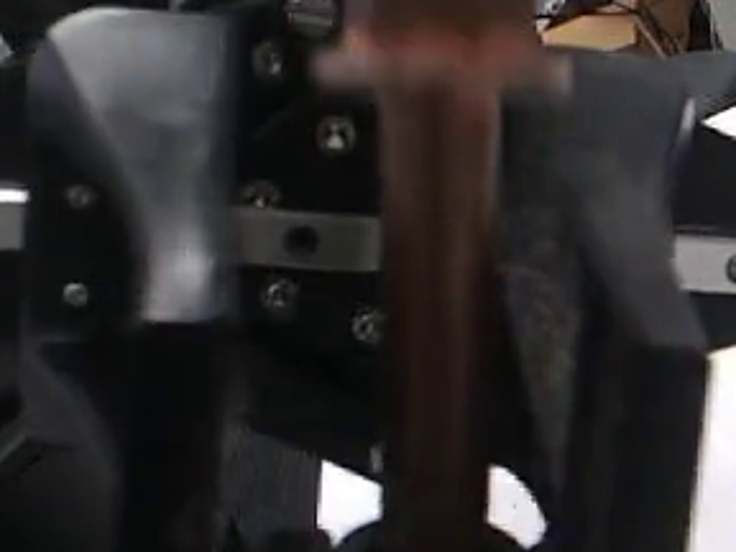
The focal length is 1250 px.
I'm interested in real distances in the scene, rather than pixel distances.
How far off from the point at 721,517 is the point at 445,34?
32.5 cm

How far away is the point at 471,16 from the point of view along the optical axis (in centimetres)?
9.4

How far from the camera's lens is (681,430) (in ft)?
0.30

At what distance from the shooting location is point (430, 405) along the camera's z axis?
3.95 inches

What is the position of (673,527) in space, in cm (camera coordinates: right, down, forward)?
(2.3, 1.9, 9.2)

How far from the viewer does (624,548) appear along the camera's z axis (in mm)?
91

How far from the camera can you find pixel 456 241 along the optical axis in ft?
0.32

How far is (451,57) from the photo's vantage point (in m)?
0.09

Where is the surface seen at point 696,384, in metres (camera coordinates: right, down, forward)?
(0.024, 0.008, 0.091)

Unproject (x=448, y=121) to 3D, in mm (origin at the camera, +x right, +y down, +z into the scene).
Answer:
(6, -12, 94)

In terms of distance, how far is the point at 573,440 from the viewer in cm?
9.6

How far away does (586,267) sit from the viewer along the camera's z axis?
4.04 inches

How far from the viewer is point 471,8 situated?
0.09m
